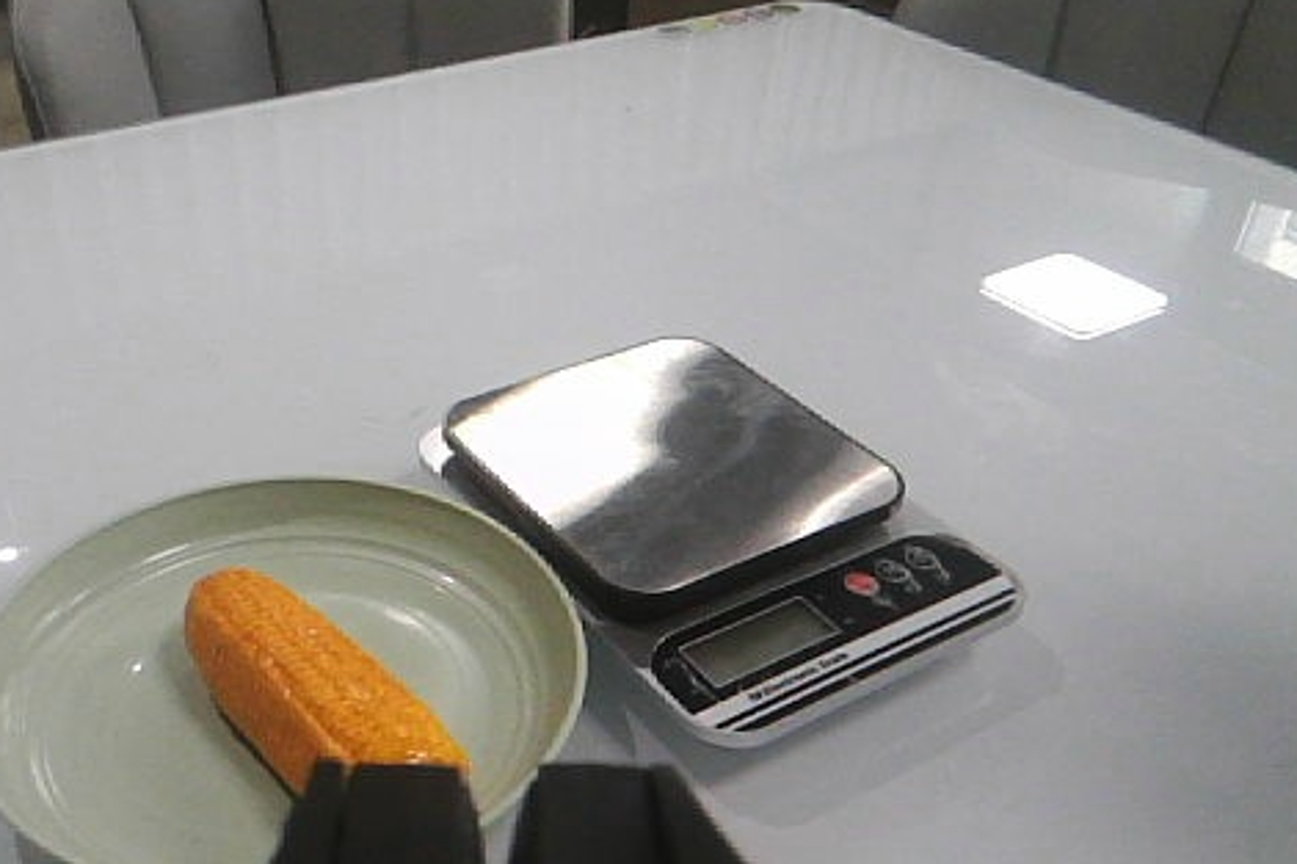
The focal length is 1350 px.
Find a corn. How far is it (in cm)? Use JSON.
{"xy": [302, 688], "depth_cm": 40.1}
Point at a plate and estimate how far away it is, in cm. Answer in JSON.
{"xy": [103, 754], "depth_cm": 42.5}
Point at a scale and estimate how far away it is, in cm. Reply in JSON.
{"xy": [743, 550], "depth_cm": 47.0}
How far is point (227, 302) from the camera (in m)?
0.691
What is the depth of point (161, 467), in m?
0.572
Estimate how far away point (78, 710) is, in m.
0.439
